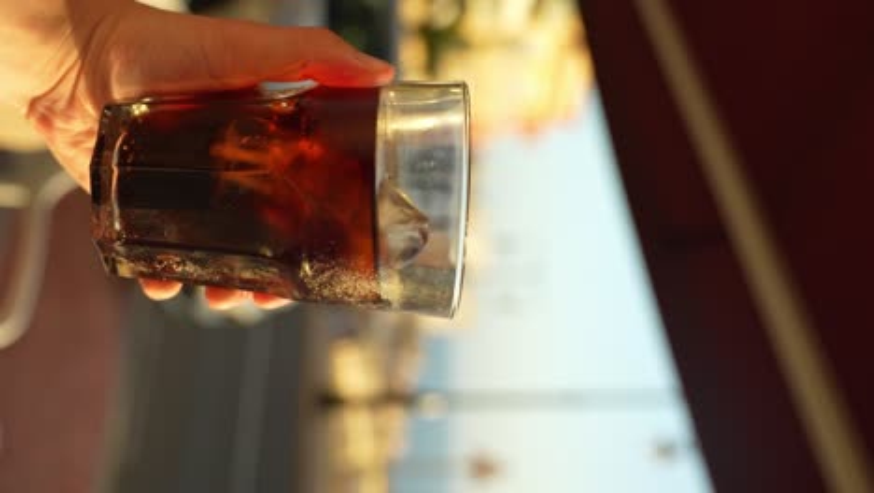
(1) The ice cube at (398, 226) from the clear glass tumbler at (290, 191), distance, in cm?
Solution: ~3.7cm.
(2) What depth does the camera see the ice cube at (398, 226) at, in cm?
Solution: ~36.7cm.
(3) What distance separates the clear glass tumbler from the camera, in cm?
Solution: ~36.7cm.
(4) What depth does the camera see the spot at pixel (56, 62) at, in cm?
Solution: ~43.4cm.
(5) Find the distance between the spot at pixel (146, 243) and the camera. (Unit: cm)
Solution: ~38.5cm.
